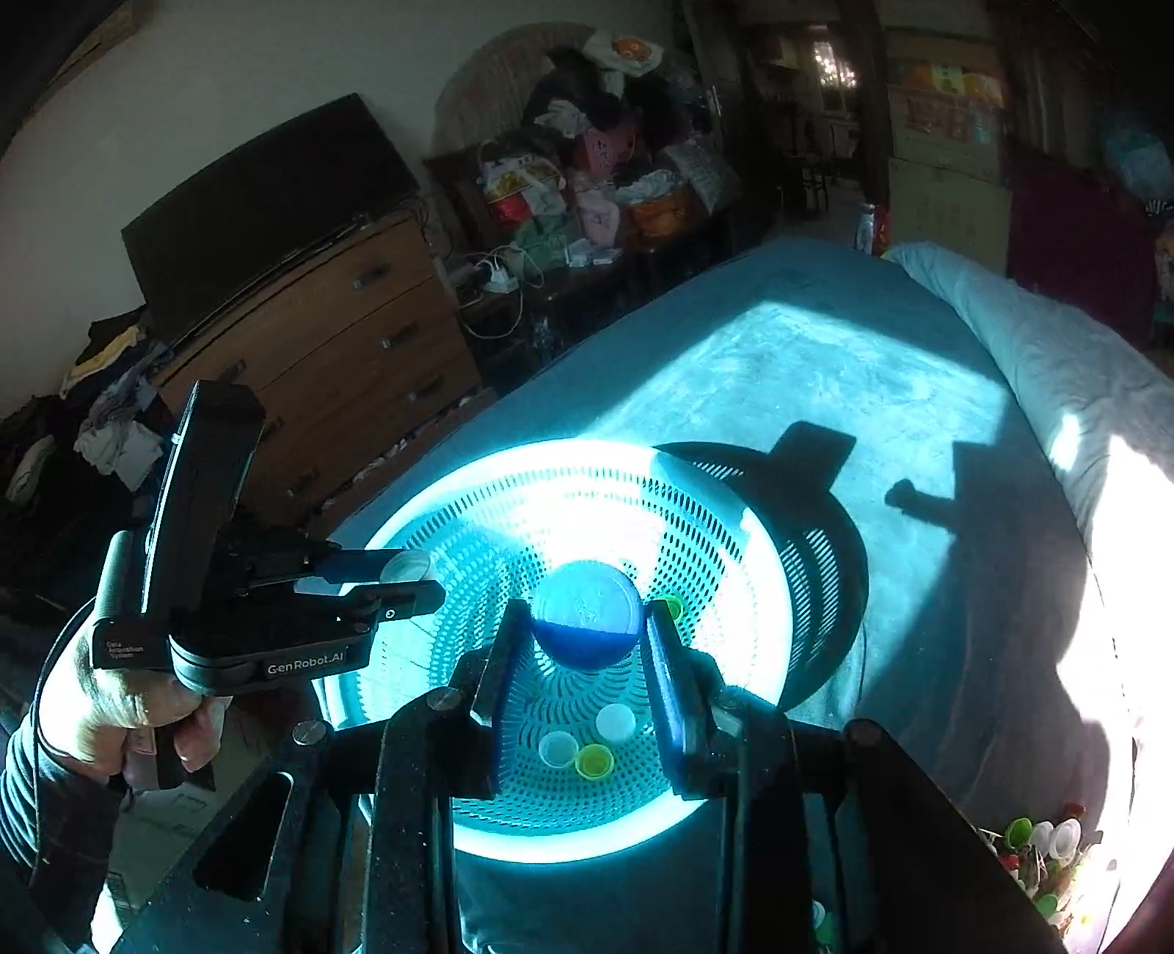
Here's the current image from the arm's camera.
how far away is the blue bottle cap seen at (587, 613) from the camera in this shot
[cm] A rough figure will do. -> Approximately 11 cm.
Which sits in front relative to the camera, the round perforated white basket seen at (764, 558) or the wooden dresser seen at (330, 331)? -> The round perforated white basket is closer.
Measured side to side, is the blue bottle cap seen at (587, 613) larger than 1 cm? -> Yep
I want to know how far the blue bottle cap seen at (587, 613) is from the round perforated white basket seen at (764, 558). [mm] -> Just about 226 mm.
